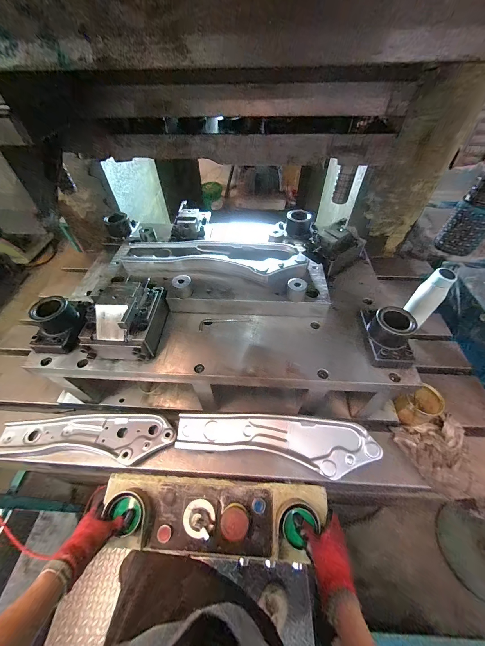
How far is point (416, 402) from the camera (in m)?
0.57
